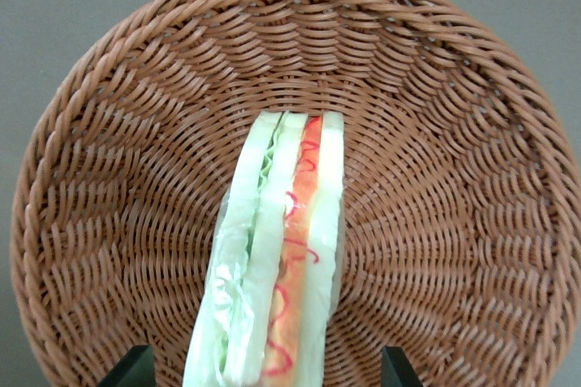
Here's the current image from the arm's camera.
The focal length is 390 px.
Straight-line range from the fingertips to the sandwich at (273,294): 0.034 meters.
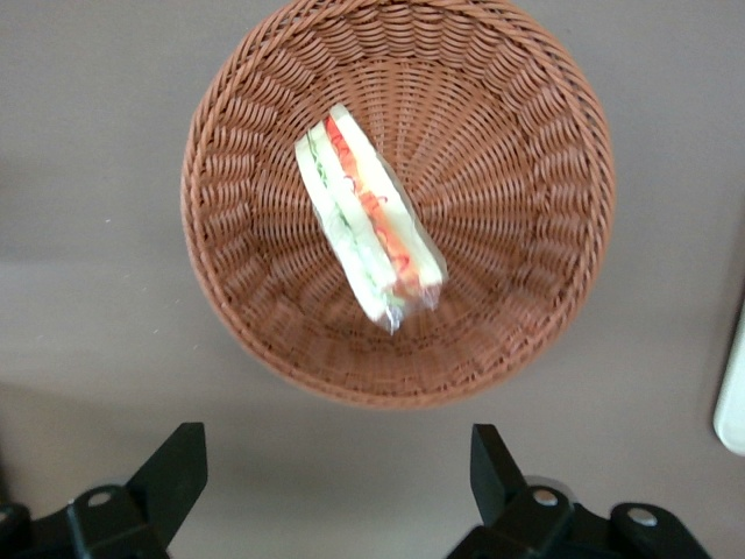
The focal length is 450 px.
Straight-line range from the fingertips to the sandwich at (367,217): 0.136 meters.
